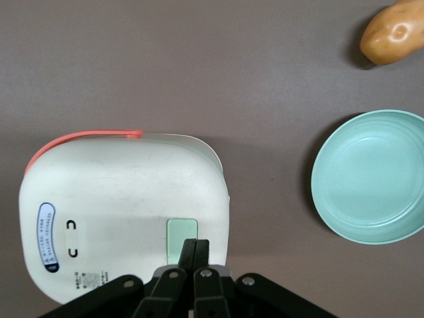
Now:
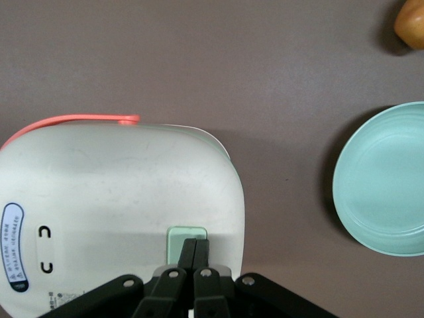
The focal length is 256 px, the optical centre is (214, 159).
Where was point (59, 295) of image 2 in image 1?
[83, 274]
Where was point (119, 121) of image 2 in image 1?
[126, 135]
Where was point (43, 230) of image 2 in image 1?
[70, 224]
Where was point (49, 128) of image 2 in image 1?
[72, 143]
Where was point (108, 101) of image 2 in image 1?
[113, 113]
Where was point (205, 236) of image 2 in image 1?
[196, 225]
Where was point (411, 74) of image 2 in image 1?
[378, 85]
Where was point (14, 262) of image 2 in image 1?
[48, 248]
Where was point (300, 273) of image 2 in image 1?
[286, 262]
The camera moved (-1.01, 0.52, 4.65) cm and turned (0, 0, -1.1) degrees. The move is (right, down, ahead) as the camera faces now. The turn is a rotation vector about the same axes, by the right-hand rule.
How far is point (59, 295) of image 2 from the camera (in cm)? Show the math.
Match in image 1: (83, 274)
Lens distortion: small
Corrected for the turn = (83, 274) rotated by (0, 0, 1.1) degrees = (81, 271)
Disparity in y = 271 − 295 = -24 px
Pixels from centre = 271 − 159 = 112 px
Depth = (focal length × move down − pixels from centre × move ahead) / disparity = (256 × 0.52 − 112 × 4.65) / (-24) = (133.12 − 520.8) / (-24) = -387.68 / (-24) = 16.2 cm
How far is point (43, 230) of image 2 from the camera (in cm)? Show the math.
Match in image 1: (70, 224)
Lens distortion: small
Corrected for the turn = (70, 224) rotated by (0, 0, 1.1) degrees = (69, 221)
Disparity in x = 69 − 43 = 26 px
Pixels from centre = 69 − 214 = -145 px
Depth = (focal length × move right − pixels from centre × move ahead) / disparity = (256 × (-1.01) − (-145) × 4.65) / 26 = (-258.56 − (-674.25)) / 26 = 415.69 / 26 = 16.0 cm
